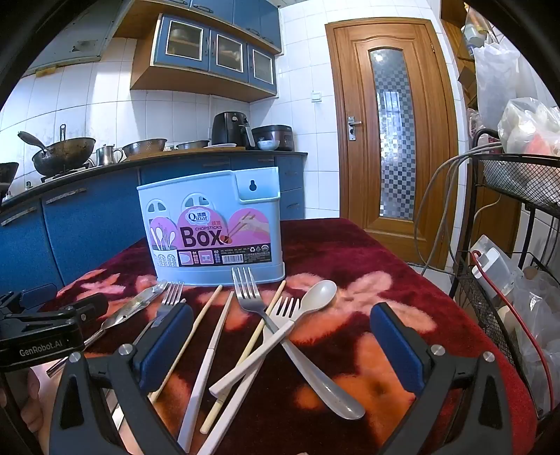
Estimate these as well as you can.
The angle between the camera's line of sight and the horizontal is 14°.
